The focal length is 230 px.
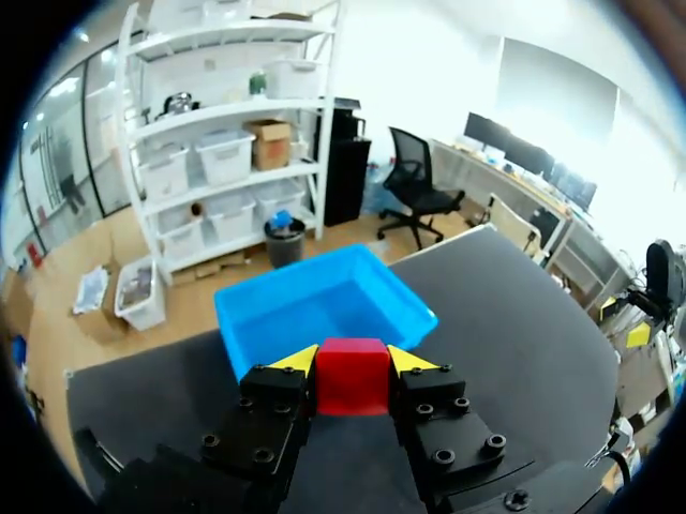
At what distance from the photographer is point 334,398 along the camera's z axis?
0.301 feet

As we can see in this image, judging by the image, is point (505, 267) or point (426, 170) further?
point (426, 170)

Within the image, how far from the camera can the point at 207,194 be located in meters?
0.945

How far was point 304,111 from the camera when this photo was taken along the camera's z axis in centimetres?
135.3

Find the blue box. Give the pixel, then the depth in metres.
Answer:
[322, 307], 0.333 metres

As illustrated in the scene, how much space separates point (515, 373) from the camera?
27.3 centimetres

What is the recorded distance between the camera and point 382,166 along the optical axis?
1.955 metres

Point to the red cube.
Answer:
(352, 375)

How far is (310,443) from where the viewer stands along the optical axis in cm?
18.8

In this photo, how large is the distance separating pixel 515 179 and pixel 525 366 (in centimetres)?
211.2

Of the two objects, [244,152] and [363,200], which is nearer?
[244,152]

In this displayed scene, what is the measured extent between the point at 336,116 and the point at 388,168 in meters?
0.744

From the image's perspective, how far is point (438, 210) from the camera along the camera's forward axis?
1402 millimetres

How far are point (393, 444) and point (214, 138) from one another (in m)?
1.389

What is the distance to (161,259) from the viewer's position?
3.276 ft

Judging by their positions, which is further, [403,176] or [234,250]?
[403,176]

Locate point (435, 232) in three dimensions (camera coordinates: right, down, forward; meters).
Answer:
(0.681, -0.240, 1.765)

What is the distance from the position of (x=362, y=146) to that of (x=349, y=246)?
136.7 centimetres

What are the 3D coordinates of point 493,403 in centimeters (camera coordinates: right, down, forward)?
(20.7, 20.7, 23.6)
